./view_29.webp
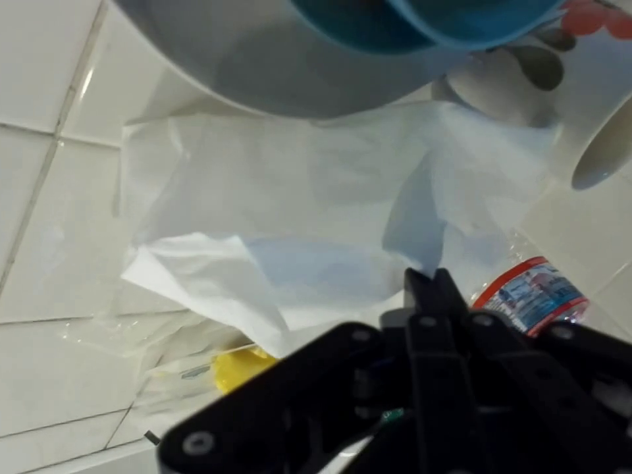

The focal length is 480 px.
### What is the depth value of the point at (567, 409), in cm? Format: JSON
{"result_cm": 8.4}

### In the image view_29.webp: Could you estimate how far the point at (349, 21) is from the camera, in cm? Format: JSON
{"result_cm": 17.0}

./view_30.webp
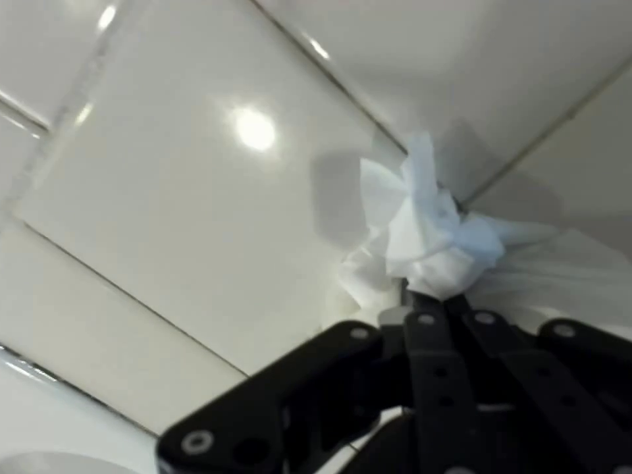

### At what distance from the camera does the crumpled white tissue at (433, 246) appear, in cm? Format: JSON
{"result_cm": 14.1}

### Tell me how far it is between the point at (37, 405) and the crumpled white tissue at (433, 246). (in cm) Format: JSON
{"result_cm": 19.2}

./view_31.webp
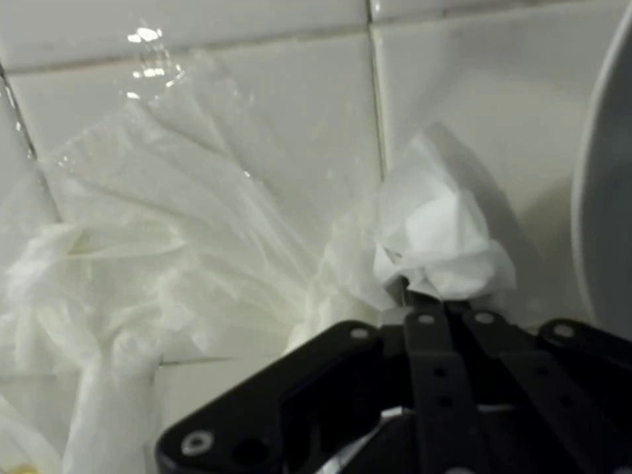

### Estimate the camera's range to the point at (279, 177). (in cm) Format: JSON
{"result_cm": 16.2}

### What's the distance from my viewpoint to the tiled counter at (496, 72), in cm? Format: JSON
{"result_cm": 14.4}

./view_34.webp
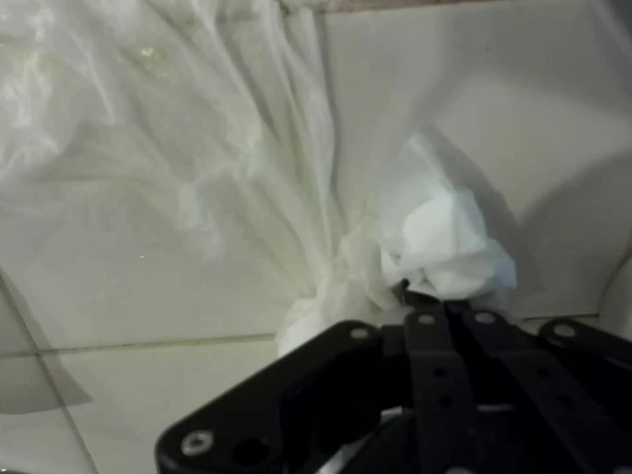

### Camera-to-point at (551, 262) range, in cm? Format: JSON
{"result_cm": 17.0}

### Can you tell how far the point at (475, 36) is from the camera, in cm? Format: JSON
{"result_cm": 13.5}

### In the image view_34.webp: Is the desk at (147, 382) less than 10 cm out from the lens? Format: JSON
{"result": false}

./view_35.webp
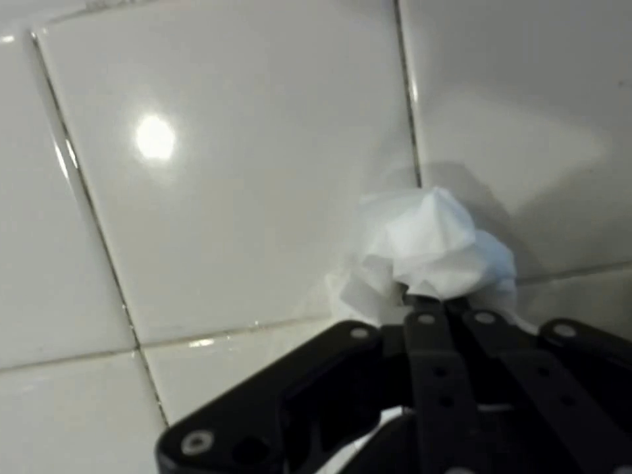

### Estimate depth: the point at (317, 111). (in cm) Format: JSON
{"result_cm": 15.6}

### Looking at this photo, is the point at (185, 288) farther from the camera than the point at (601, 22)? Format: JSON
{"result": true}

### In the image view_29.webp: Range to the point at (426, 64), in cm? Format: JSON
{"result_cm": 23.2}

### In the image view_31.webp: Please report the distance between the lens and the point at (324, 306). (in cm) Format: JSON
{"result_cm": 16.9}

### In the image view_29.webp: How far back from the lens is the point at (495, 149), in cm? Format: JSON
{"result_cm": 16.3}

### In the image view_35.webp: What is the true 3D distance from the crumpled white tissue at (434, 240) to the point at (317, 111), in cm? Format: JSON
{"result_cm": 5.6}

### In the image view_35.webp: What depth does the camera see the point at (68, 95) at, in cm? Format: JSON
{"result_cm": 15.8}

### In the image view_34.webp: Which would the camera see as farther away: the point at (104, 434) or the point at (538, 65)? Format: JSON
{"result": "point at (104, 434)"}

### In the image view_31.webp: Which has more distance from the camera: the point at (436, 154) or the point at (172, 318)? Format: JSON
{"result": "point at (172, 318)"}

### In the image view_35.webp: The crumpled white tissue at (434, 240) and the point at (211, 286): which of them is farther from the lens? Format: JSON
{"result": "point at (211, 286)"}

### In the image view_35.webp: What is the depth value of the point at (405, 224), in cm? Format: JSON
{"result_cm": 15.1}

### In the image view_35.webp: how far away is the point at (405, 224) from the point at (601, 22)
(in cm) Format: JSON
{"result_cm": 8.5}

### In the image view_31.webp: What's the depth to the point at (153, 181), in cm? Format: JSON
{"result_cm": 16.5}

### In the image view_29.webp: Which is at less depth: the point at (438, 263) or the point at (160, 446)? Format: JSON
{"result": "point at (160, 446)"}

